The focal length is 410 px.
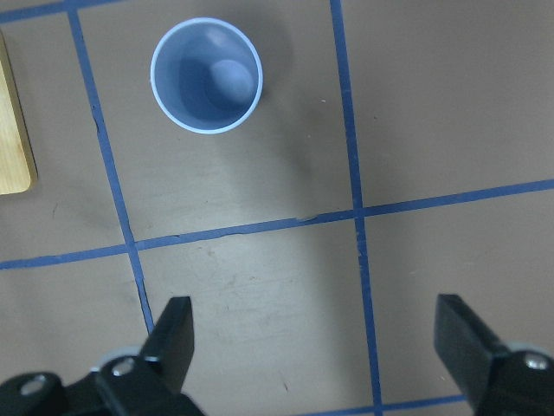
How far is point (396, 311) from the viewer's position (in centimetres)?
43.5

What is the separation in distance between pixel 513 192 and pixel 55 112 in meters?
0.458

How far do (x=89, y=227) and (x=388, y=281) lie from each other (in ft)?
1.034

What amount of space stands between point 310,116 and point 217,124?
0.338 ft

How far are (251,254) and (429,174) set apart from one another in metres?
0.197

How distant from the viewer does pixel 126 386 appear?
0.091 metres

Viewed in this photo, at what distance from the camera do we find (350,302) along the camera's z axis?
1.419ft

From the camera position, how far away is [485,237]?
0.416 m

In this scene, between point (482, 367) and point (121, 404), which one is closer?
point (121, 404)

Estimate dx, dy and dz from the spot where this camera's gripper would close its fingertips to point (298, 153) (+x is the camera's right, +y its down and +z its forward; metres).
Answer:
(0.002, -0.090, 0.239)

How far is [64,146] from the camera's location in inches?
15.68

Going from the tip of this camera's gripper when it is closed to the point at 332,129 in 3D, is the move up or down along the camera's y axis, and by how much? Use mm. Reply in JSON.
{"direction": "up", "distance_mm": 113}

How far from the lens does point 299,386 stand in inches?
17.98

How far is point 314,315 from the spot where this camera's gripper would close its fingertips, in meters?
0.289

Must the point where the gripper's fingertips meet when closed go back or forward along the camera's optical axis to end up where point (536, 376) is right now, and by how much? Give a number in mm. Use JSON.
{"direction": "back", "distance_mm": 66}

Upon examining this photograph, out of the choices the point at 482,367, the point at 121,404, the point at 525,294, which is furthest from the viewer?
the point at 525,294

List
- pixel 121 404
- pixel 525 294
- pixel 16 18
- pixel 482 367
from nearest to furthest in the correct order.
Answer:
pixel 121 404 → pixel 482 367 → pixel 16 18 → pixel 525 294

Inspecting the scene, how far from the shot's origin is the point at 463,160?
15.67 inches

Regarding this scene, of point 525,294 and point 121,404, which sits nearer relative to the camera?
point 121,404

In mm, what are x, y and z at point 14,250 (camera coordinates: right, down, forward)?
(-282, 46, 422)

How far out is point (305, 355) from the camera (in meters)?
0.448

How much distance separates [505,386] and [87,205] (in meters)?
0.409

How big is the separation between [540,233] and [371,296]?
0.603 ft

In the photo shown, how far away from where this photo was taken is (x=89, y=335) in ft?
1.457

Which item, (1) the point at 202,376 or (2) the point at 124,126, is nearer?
(2) the point at 124,126

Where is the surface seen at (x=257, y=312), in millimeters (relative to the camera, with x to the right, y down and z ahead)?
(-29, 114, 436)

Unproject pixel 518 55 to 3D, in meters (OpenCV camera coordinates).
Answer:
(0.218, -0.140, 0.376)
